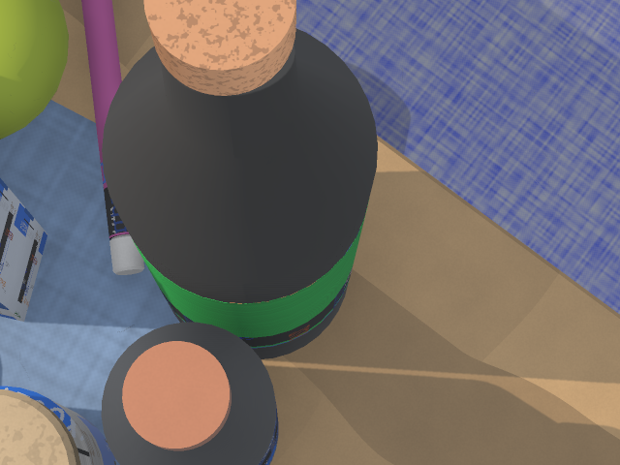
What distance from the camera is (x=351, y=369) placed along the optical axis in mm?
567

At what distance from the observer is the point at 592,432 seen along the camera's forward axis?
56.3cm

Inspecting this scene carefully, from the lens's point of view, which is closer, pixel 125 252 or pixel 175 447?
pixel 175 447

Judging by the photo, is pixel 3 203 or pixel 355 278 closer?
pixel 3 203

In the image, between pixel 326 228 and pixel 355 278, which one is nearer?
pixel 326 228

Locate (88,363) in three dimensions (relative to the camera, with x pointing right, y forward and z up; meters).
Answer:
(-0.088, 0.566, -0.052)

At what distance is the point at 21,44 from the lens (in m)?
0.525

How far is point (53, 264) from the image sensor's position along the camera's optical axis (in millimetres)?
573

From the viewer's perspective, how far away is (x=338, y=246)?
1.294 ft

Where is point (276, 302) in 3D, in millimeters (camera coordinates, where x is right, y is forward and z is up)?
(-10, 427, -21)

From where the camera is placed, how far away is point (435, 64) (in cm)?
132.3

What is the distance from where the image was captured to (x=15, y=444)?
0.459 m

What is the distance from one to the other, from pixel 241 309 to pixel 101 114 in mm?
171

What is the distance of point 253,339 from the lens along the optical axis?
502 millimetres

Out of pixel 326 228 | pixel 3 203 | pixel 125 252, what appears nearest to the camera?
pixel 326 228

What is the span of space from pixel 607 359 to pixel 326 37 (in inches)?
31.46

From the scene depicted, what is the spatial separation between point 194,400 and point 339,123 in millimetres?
90

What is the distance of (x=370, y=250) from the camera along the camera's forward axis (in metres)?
0.577

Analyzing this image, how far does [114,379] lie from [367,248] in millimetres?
164

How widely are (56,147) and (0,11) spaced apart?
0.078 metres

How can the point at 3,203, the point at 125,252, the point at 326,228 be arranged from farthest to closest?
1. the point at 125,252
2. the point at 3,203
3. the point at 326,228

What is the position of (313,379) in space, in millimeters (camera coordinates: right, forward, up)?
(1, 566, -58)

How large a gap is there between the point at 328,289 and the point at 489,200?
85.3 cm
